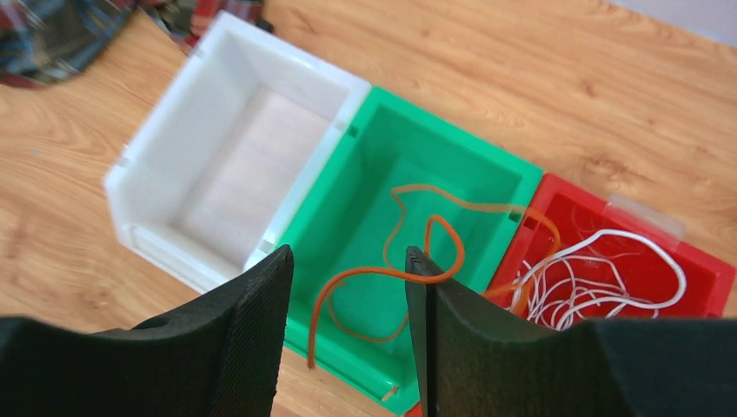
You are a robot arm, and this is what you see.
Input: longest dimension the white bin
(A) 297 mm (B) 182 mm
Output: B
